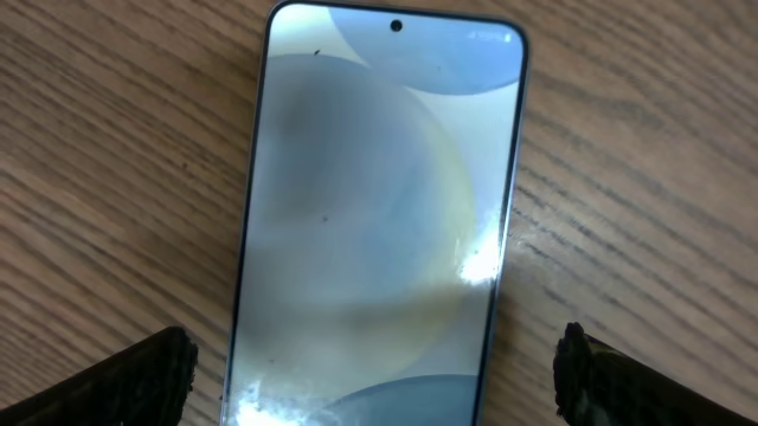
### Across and up/down, how far is the phone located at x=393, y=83 from where the TCP is pointing?
5 millimetres right; 57 millimetres up.

### Along the gripper's forward direction, how far do the fingertips have left to the phone?
Approx. 42 millimetres.

